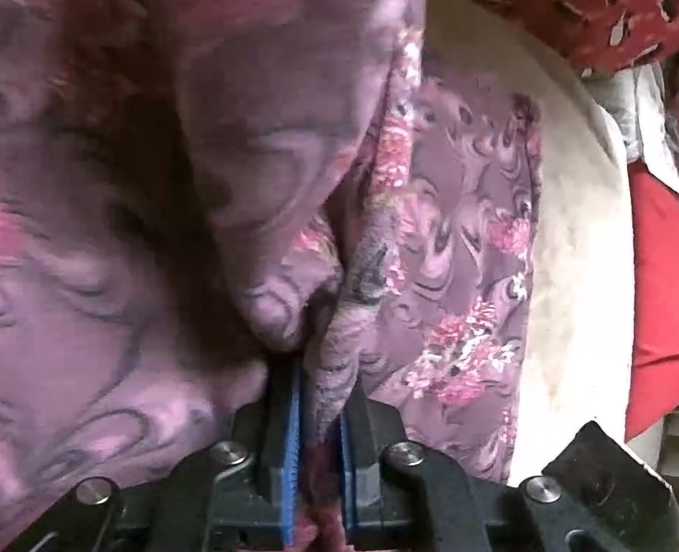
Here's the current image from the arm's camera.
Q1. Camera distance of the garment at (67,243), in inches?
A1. 4.4 in

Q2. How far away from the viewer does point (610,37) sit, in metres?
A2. 0.326 m

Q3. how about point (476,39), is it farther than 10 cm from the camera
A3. yes

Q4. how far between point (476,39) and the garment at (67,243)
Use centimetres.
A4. 26.1 cm

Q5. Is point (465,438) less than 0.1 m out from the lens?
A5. no

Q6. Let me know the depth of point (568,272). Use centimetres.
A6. 30.7 cm

